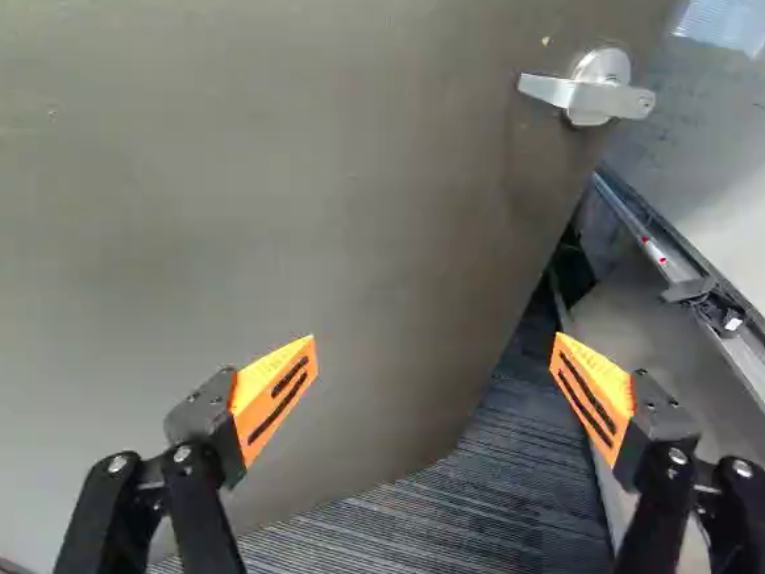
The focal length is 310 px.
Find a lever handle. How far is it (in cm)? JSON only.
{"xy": [601, 91], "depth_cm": 30.3}
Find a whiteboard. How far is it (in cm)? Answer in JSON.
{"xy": [764, 99], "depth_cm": 67.0}
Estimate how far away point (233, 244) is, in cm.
30.7
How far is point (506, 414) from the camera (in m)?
1.129
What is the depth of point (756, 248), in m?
0.615
